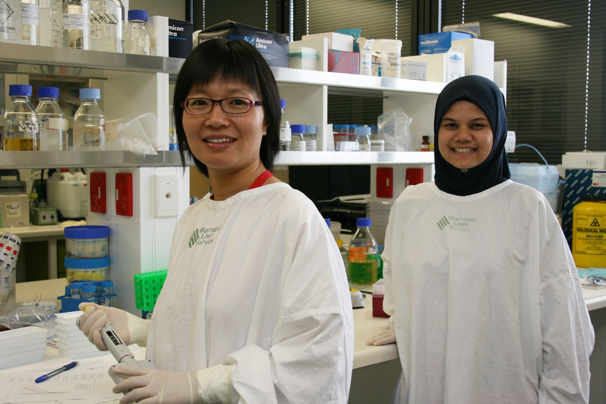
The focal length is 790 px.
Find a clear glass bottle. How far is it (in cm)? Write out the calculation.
Position in the image: (363, 254)
Endpoints: (362, 284), (363, 217)
Size in the image = √((363 − 362)² + (284 − 217)²) = 67 px
Physical size ≈ 20.6 cm
Distance = focal length × physical size ÷ size in the image = 790 × 20.6 ÷ 67 = 242.9 cm
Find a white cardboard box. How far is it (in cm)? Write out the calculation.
Position in the image: (334, 40)
Endpoints: (303, 35), (352, 44)
Size in the image = √((352 − 303)² + (44 − 35)²) = 50 px
Physical size ≈ 14.9 cm
Distance = focal length × physical size ÷ size in the image = 790 × 14.9 ÷ 50 = 235.4 cm
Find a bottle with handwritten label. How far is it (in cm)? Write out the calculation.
Position in the image: (51, 120)
Endpoints: (46, 87), (56, 149)
Size in the image = √((56 − 46)² + (149 − 87)²) = 63 px
Physical size ≈ 15.6 cm
Distance = focal length × physical size ÷ size in the image = 790 × 15.6 ÷ 63 = 195.6 cm
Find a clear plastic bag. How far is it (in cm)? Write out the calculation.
Position in the image: (133, 134)
Endpoints: (107, 135), (157, 132)
Size in the image = √((157 − 107)² + (135 − 132)²) = 50 px
Physical size ≈ 12.8 cm
Distance = focal length × physical size ÷ size in the image = 790 × 12.8 ÷ 50 = 202.2 cm
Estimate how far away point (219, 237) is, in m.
1.54
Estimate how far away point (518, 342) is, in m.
1.77
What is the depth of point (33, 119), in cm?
189.9
